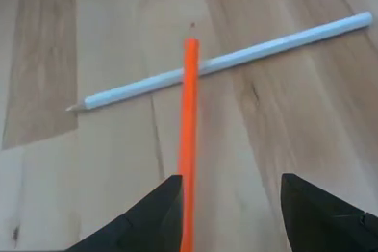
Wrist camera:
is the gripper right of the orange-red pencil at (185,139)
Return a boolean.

True

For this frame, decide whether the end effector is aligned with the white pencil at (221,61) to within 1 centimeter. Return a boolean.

False

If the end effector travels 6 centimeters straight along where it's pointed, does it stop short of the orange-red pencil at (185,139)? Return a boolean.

False

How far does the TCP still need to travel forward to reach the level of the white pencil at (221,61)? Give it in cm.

About 7.8 centimeters.

